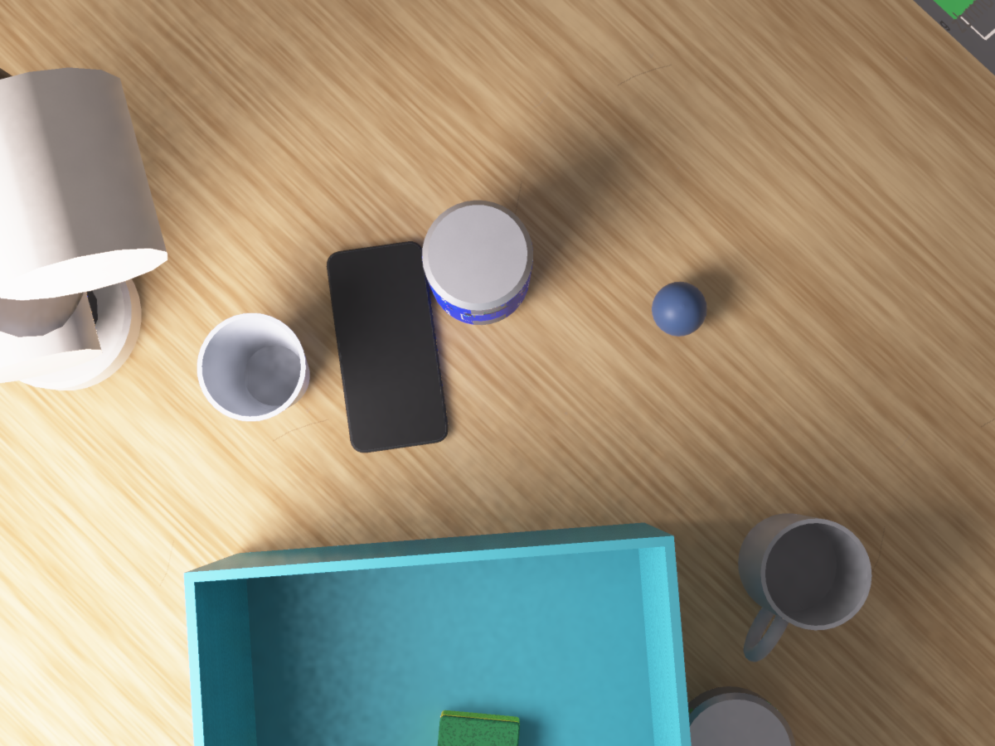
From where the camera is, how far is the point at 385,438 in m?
0.995

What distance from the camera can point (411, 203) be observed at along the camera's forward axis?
101.4cm

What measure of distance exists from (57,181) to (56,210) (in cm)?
1.3

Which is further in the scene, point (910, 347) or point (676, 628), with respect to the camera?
point (910, 347)

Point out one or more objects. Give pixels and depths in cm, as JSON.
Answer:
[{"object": "mug", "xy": [801, 577], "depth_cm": 99.2}, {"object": "ball", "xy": [679, 308], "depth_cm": 96.9}]

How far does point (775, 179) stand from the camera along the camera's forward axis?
3.329 ft

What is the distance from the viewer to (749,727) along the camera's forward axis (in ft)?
3.134

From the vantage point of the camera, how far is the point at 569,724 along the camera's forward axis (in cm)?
98.7

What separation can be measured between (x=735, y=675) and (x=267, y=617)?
34.5cm

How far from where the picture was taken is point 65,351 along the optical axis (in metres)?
0.880

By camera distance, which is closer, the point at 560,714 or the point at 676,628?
the point at 676,628

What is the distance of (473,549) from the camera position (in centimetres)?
84.6

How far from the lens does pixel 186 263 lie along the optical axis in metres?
1.012

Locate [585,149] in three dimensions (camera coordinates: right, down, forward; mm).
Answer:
(66, -167, 1016)

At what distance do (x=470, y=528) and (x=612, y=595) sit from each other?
115 millimetres

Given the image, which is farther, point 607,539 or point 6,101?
point 607,539

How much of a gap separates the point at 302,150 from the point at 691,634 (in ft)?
1.509

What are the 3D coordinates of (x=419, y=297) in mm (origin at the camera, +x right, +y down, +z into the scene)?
(-57, -56, 1001)
